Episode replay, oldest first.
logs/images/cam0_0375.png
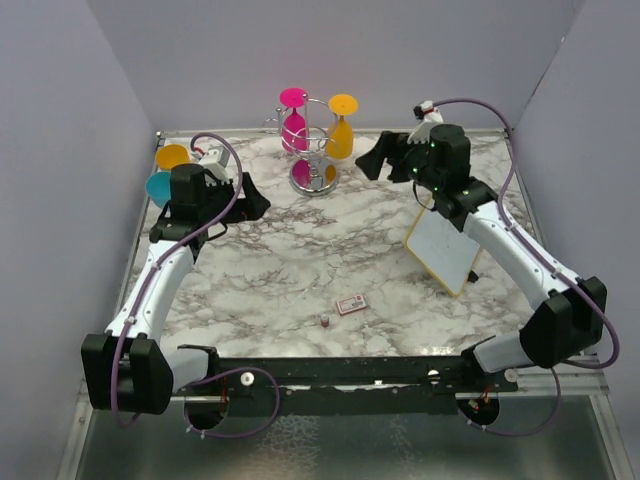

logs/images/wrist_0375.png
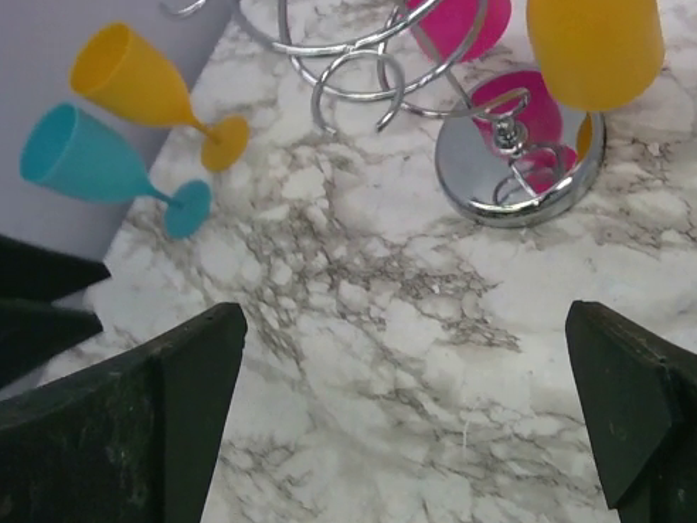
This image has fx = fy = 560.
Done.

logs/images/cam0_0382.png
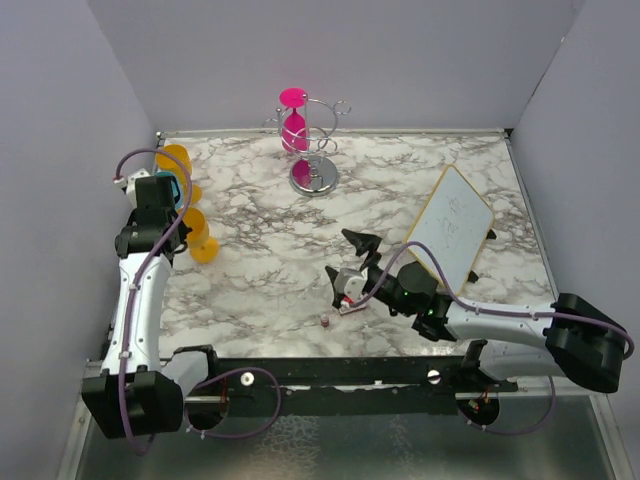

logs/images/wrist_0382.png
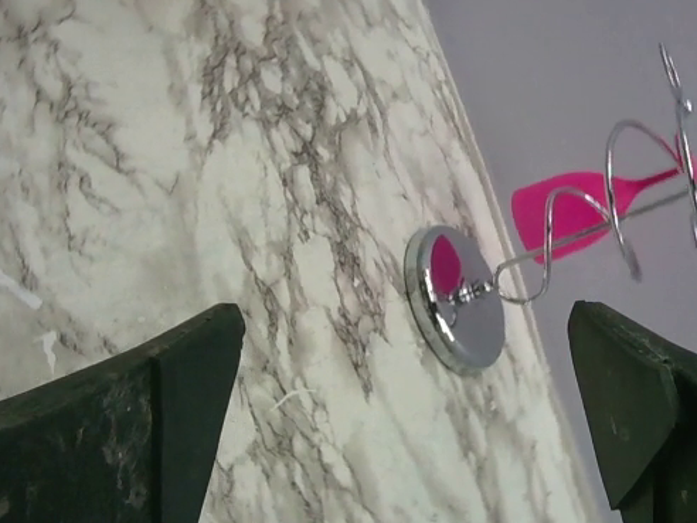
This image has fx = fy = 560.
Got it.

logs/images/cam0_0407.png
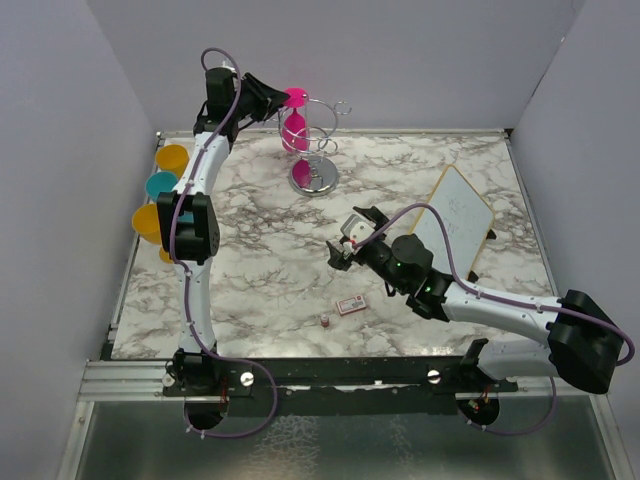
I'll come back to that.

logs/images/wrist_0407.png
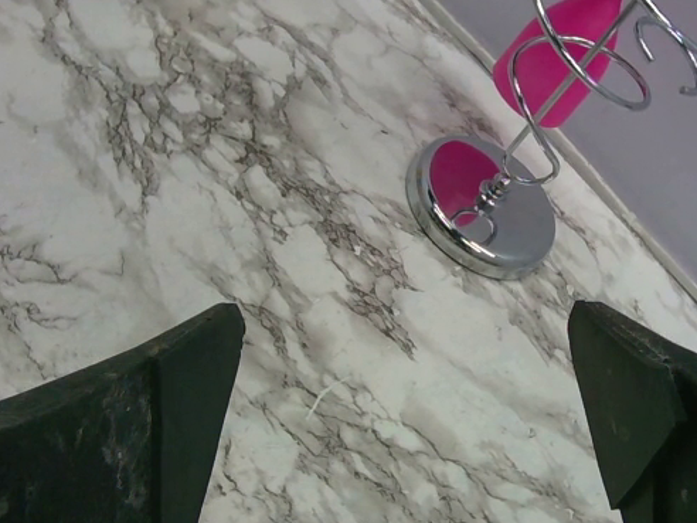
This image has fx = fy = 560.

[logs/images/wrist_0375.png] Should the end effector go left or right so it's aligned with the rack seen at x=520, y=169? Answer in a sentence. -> The side of the gripper that the rack seen at x=520, y=169 is on is the right.
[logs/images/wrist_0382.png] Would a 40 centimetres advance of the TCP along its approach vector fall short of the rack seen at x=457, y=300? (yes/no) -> No
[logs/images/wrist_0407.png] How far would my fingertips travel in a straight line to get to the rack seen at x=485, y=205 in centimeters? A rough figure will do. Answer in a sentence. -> The Euclidean distance from the gripper fingertips to the rack seen at x=485, y=205 is 34 centimetres.
